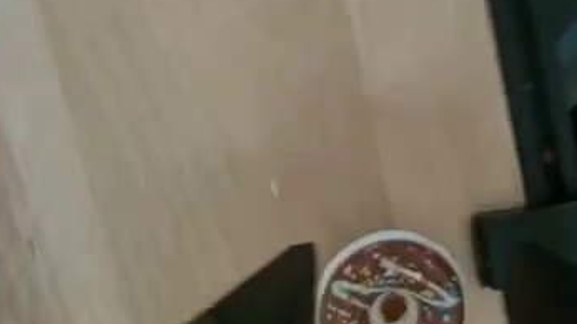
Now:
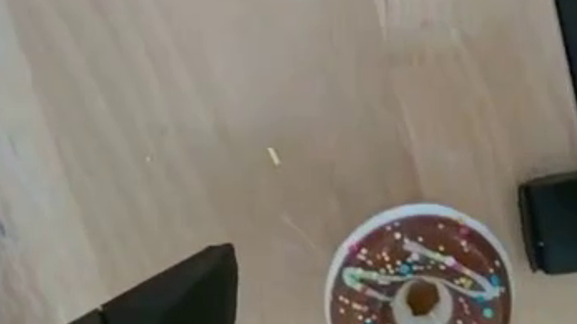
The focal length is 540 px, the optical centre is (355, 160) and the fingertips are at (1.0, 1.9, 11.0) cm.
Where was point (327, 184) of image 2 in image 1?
[317, 210]
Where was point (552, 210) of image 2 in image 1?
[498, 237]
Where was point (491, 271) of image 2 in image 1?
[449, 285]
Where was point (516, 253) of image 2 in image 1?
[469, 271]
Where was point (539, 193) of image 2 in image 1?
[487, 224]
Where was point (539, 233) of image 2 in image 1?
[487, 256]
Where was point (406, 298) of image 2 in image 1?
[380, 307]
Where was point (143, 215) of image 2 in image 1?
[159, 237]
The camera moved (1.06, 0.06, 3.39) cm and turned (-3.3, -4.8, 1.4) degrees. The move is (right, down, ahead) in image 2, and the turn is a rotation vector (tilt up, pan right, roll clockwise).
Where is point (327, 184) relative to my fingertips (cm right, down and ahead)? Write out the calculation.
In image 1: (317, 210)
Lens distortion: small
Without the rotation = (317, 210) rotated by (3.3, 4.8, -1.4) degrees = (363, 179)
Shift in x = 363 - 327 = 36 px
Pixels from centre = 363 - 355 = 8 px
Depth = (focal length × move right - pixels from centre × move ahead) / shift = (540 × 1.06 - 8 × 3.39) / 36 = (572.4 - 27.12) / 36 = 545.28 / 36 = 15.1 cm
Right of the camera = (x - centre x) × depth / focal length = (327 - 355) × 15.1 / 540 = -0.8 cm
Down from the camera = (y - centre y) × depth / focal length = (184 - 160) × 15.1 / 540 = 0.7 cm
Offset = (right, down, depth) - fingertips = (-0.8, 0.7, 15.1) - (1.0, 1.9, 11.0) = (-1.8, -1.2, 4.1) cm
Between the fingers? no
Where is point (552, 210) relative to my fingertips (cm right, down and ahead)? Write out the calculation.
In image 1: (498, 237)
Lens distortion: small
Without the rotation = (498, 237) rotated by (3.3, 4.8, -1.4) degrees = (548, 203)
Shift in y = 203 - 210 = -7 px, too small to triangulate
Depth by eye ≈ 14.3 cm
Right of the camera = (x - centre x) × depth / focal length = (552 - 355) × 14.3 / 540 = 5.2 cm
Down from the camera = (y - centre y) × depth / focal length = (210 - 160) × 14.3 / 540 = 1.3 cm
Offset = (right, down, depth) - fingertips = (5.2, 1.3, 14.3) - (1.0, 1.9, 11.0) = (4.2, -0.6, 3.3) cm
Between the fingers? no
